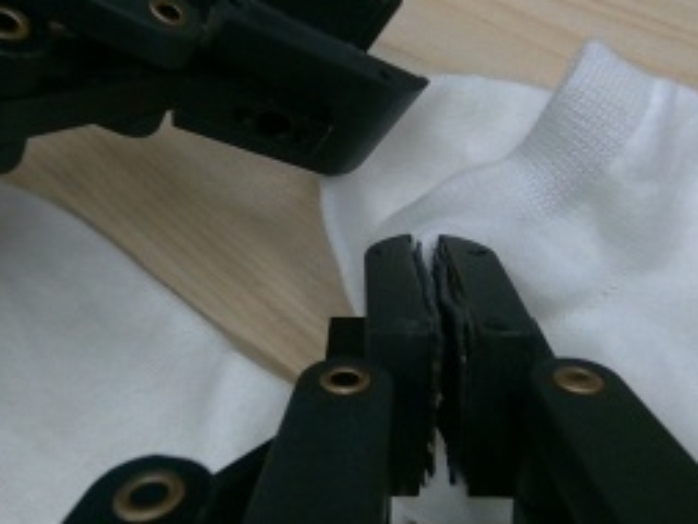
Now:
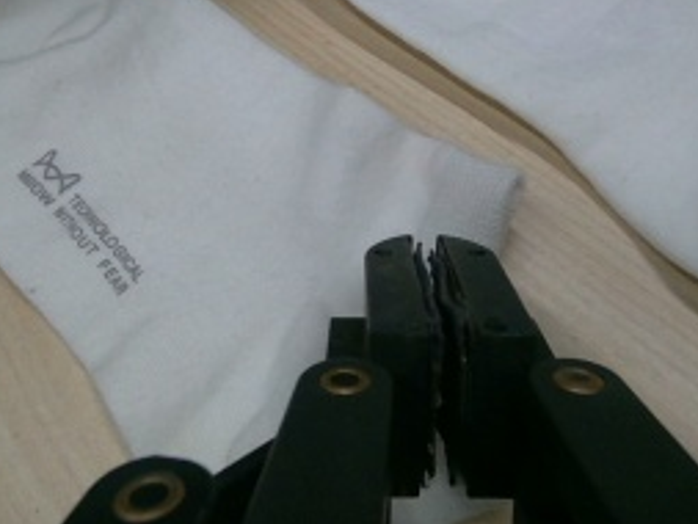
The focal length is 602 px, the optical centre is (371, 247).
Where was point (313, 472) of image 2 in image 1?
on the gripper
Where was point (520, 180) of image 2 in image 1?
hidden
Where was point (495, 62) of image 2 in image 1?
hidden
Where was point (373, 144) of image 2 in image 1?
hidden
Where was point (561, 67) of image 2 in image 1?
hidden
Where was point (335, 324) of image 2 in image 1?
on the gripper
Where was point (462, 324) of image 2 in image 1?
on the gripper
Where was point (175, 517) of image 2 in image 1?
on the gripper
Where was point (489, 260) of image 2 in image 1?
on the gripper
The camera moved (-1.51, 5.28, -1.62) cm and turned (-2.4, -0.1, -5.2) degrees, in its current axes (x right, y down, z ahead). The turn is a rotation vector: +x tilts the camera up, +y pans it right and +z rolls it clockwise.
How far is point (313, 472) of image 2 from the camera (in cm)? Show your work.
Match in image 1: it moves with the camera, so can't triangulate
Estimated depth ~ 5.6 cm
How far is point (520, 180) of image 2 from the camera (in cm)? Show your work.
Match in image 1: hidden, so can't triangulate
Estimated depth ~ 12.6 cm
